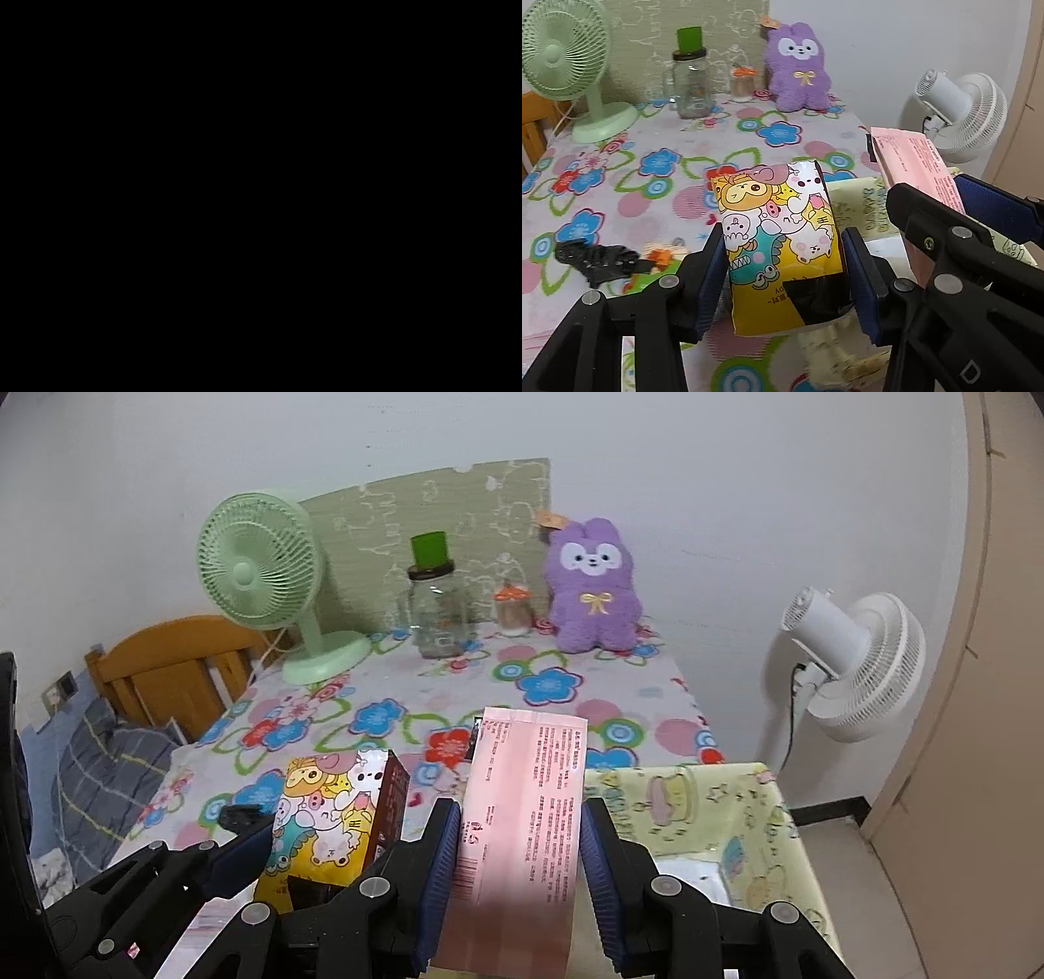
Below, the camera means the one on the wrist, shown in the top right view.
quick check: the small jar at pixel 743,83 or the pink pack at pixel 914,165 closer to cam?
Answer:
The pink pack.
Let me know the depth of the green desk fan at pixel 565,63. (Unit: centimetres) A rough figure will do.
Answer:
~34 cm.
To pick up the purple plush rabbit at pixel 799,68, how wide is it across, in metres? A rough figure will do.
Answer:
~0.12 m.
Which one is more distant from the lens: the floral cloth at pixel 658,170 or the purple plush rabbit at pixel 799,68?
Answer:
The purple plush rabbit.
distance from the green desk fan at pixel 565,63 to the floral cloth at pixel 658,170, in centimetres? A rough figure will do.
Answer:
~26 cm.
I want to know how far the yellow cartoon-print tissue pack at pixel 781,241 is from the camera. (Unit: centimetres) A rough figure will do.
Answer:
~10 cm.
